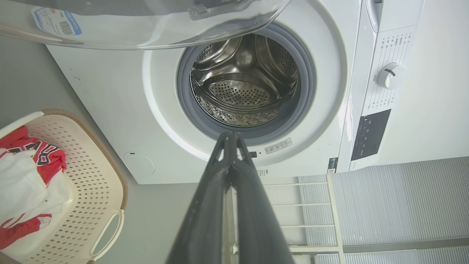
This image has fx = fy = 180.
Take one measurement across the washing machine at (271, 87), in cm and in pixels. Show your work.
True span ≈ 83.3 cm
Edges: (79, 97), (402, 81)
Apparent span = √((402 − 79)² + (97 − 81)²) = 323 px
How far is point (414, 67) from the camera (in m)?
0.411
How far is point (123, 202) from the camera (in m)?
0.464
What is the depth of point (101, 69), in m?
0.446
